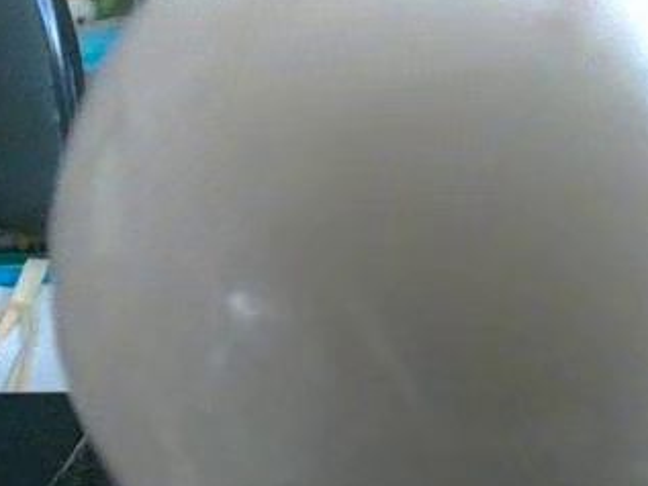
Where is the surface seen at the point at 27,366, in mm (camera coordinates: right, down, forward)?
(-275, 115, 747)

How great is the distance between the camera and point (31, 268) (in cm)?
80.8

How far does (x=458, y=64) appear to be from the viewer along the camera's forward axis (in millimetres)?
67

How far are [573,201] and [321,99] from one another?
2.1 centimetres

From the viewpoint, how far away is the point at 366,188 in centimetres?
6.4

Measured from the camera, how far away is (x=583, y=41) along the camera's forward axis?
2.76 inches

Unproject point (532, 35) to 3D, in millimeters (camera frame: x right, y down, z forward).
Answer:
(16, -16, 69)

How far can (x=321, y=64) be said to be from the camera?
0.066 meters

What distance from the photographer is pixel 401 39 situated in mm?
67

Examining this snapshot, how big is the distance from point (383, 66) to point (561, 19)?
16 mm

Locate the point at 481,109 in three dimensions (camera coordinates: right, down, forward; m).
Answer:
(0.012, -0.010, 0.066)

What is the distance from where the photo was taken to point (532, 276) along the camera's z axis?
0.064m

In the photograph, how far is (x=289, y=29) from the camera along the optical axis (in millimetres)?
68

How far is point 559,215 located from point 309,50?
2.3 cm

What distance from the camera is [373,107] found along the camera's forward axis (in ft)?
0.213
